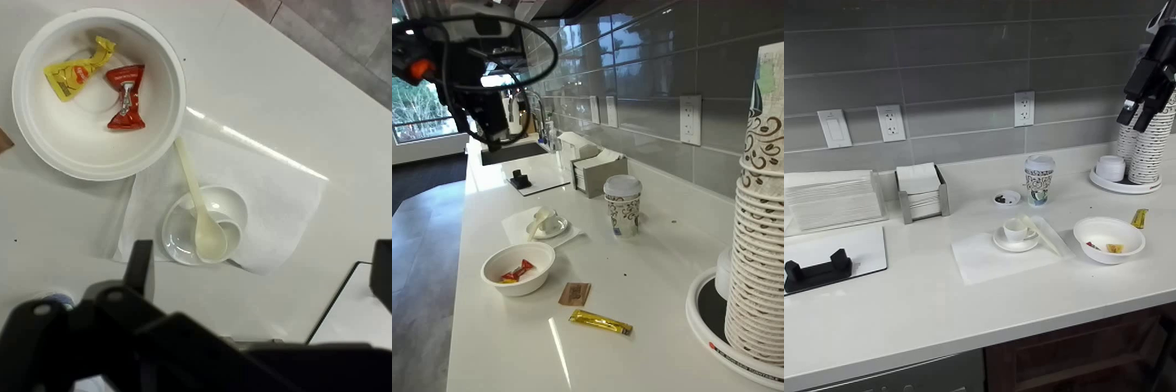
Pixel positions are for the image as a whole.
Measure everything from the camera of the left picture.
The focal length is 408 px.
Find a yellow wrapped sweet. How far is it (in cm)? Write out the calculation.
Position in the image: (72, 74)
Edge pixels: (51, 87), (114, 49)
Size in the image = √((114 - 51)² + (87 - 49)²) = 74 px
Actual size ≈ 6.8 cm
Depth = focal length × actual size / size in the image = 408 × 6.8 / 74 = 37.5 cm
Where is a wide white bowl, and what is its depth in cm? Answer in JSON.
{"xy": [69, 148], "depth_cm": 39.3}
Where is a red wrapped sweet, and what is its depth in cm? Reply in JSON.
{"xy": [127, 100], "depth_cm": 41.1}
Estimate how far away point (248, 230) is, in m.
0.571
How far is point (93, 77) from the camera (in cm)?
39.7
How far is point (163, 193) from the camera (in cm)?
49.1
